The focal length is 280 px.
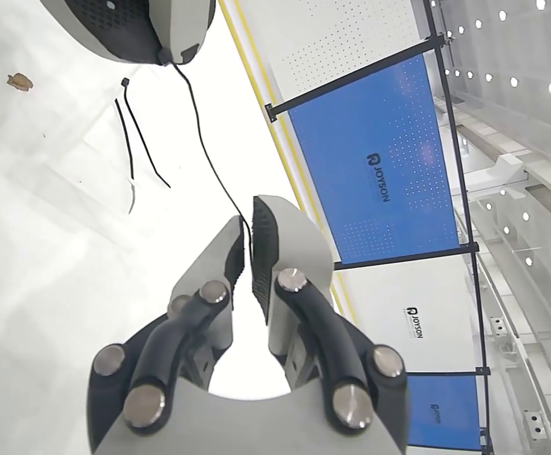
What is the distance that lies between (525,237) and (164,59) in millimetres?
6101

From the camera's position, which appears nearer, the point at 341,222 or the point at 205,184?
the point at 205,184

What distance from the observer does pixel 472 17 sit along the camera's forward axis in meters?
4.278

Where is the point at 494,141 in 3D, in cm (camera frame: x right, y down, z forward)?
(352.3, -135.0, 450.8)

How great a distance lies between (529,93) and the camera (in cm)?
396.9

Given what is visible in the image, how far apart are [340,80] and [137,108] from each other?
72.77 inches

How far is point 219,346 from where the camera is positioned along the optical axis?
0.291ft

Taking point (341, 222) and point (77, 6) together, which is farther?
point (341, 222)

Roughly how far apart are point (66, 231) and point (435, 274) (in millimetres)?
2676

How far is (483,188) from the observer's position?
439.8 centimetres

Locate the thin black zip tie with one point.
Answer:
(199, 129)

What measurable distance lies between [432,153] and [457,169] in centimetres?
21.1

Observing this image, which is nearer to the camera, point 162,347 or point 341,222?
point 162,347

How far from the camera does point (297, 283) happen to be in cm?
8.5

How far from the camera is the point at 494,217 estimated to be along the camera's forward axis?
16.546ft

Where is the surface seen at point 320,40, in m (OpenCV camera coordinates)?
(0.269, -1.168, 1.674)

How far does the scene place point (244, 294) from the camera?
0.327 m

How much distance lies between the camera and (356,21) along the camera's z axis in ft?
5.131
